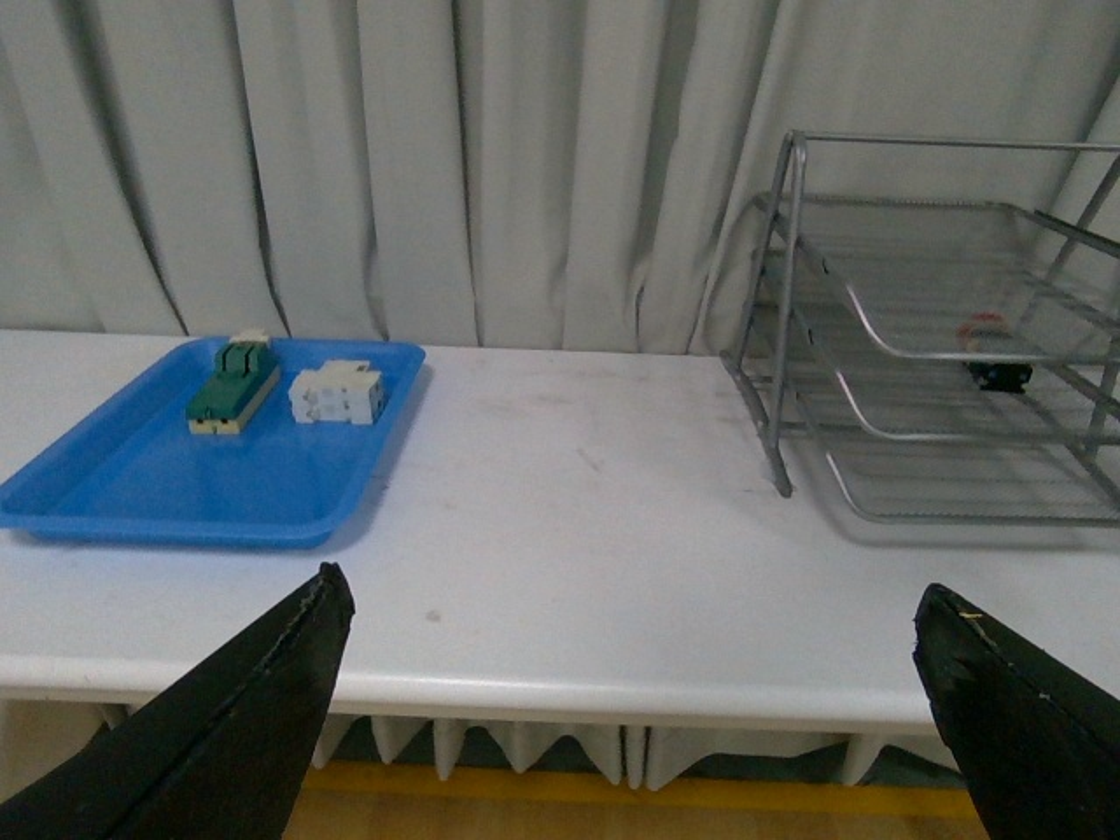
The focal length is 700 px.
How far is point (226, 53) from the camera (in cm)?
63.5
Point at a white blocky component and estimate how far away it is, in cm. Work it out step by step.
Location: (343, 392)
Edge pixels: (289, 392), (384, 392)
Span in the image = 384 - 289 = 95 px
True span ≈ 8.6 cm
Distance = focal length · true span / span in the image = 700 · 8.6 / 95 = 63.4 cm
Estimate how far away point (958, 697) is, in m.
0.089
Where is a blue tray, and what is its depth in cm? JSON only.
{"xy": [126, 476], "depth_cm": 57.6}
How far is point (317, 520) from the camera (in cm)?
49.5
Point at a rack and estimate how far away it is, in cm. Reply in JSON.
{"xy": [993, 415], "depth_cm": 69.5}
